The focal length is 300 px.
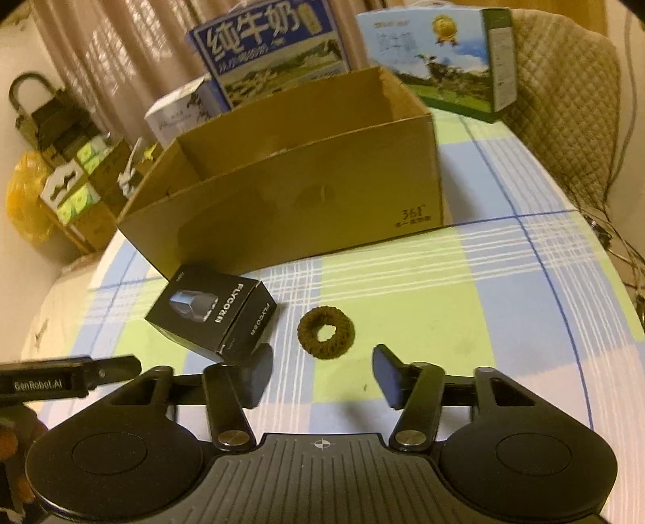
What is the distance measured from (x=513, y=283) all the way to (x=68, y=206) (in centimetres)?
147.1

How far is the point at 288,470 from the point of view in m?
0.048

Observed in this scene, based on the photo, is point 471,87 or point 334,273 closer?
point 334,273

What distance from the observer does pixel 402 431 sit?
5.9 cm

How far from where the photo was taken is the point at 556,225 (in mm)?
251

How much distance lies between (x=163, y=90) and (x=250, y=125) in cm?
142.6

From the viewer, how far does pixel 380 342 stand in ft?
0.802

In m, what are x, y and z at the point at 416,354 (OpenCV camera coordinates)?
(0.075, 0.060, 0.228)

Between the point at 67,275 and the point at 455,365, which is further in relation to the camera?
the point at 67,275

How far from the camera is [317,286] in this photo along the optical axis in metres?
0.304

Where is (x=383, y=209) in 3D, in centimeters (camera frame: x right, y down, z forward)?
(5.8, -6.6, 27.7)

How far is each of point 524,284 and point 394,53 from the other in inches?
18.90

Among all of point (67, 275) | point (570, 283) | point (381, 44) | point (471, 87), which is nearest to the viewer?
point (570, 283)

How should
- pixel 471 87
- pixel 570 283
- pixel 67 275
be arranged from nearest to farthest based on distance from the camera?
pixel 570 283
pixel 471 87
pixel 67 275

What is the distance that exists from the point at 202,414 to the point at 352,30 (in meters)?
1.465

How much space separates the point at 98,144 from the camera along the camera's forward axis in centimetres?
109.0

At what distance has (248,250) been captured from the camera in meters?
0.314

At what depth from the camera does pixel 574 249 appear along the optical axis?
227 millimetres

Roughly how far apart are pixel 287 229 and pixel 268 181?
0.060m

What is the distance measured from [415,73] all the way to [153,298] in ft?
1.903

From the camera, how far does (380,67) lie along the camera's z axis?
1.084 ft

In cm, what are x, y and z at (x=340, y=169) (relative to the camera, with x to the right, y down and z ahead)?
(1.6, -9.2, 24.1)

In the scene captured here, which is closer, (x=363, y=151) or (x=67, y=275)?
(x=363, y=151)
